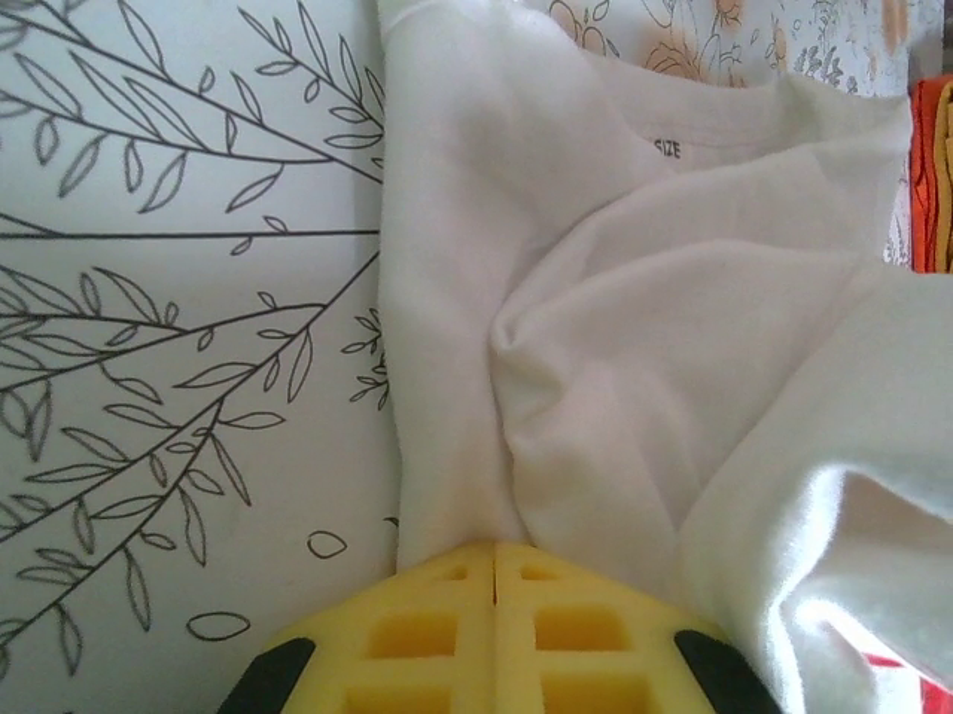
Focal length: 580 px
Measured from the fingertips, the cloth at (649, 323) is 5.4 centimeters away.
